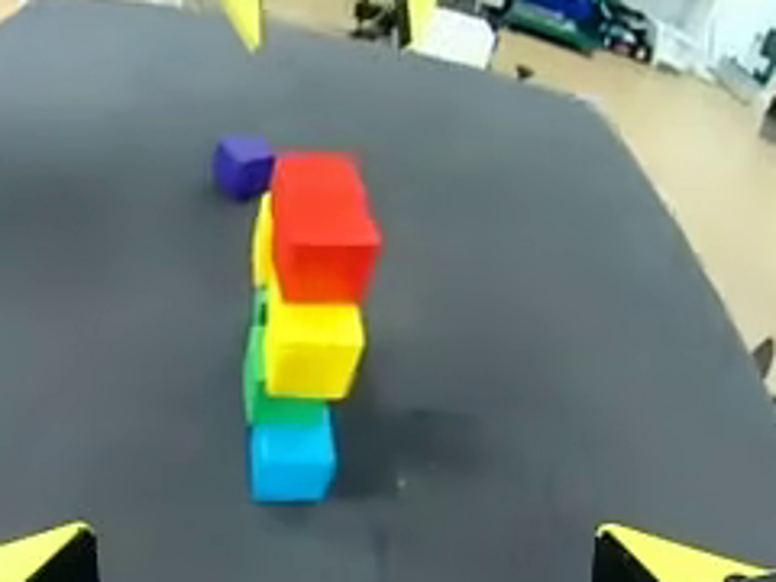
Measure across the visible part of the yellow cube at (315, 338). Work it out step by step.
Real size ~ 3.4 cm
Opposite edges: (268, 334), (364, 343)
Size in the image = sqrt((364 - 268)**2 + (343 - 334)**2) = 96 px
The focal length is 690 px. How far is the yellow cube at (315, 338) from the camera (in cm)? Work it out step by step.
Depth = focal length * real size / size in the image = 690 * 3.4 / 96 = 24.4 cm
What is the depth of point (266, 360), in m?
0.25
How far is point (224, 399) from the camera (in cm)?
31.8
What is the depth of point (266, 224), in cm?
28.2
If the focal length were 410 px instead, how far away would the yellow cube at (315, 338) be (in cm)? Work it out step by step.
Depth = focal length * real size / size in the image = 410 * 3.4 / 96 = 14.5 cm
